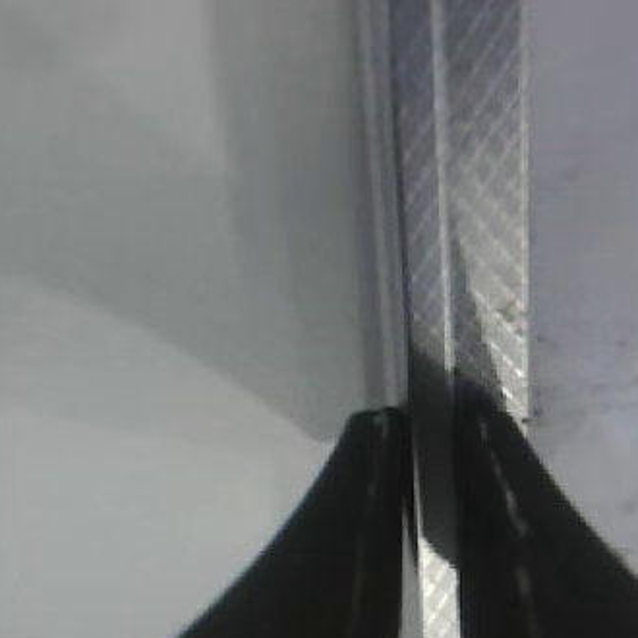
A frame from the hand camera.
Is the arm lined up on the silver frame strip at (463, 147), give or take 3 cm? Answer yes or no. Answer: No
